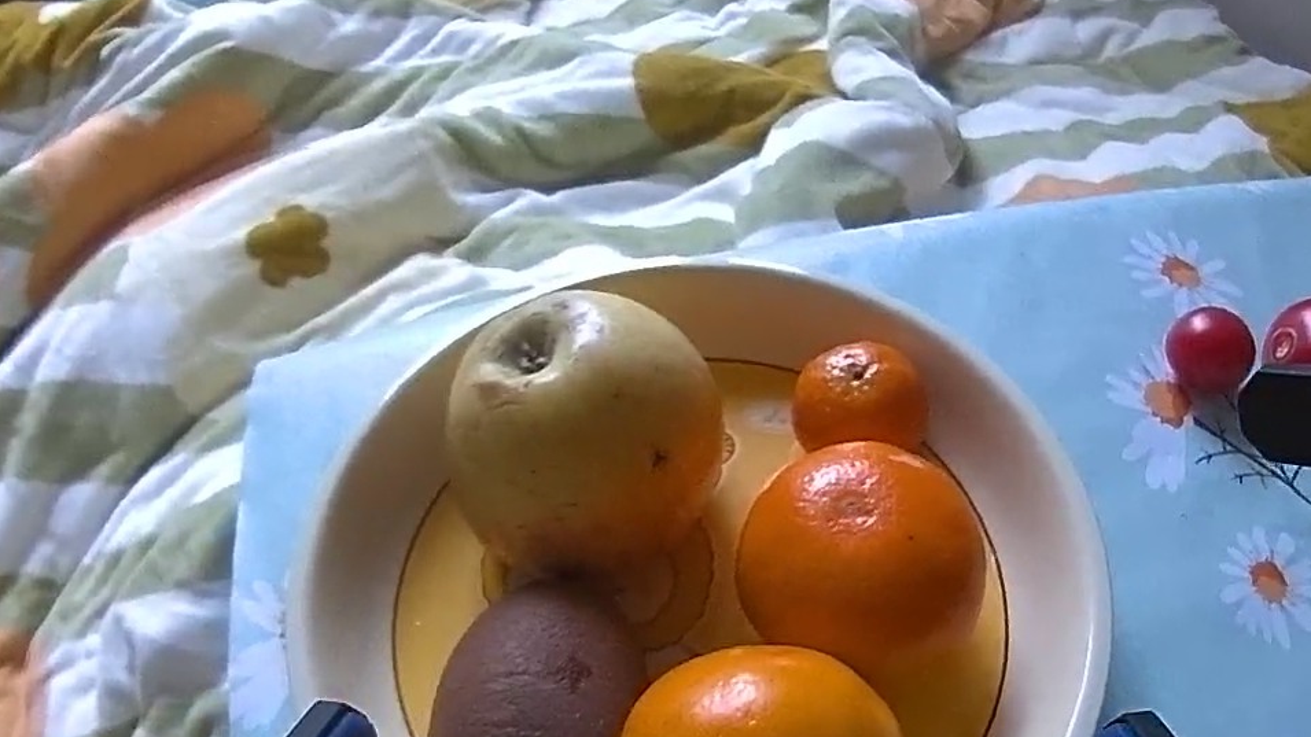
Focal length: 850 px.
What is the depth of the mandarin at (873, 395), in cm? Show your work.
Real span: about 3.6 cm
Edge pixels: (794, 395), (925, 395)
Span in the image = 925 - 794 = 131 px
Depth = focal length * real span / span in the image = 850 * 3.6 / 131 = 23.4 cm
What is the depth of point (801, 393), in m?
0.225
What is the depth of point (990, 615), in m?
0.212
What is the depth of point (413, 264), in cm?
57.2
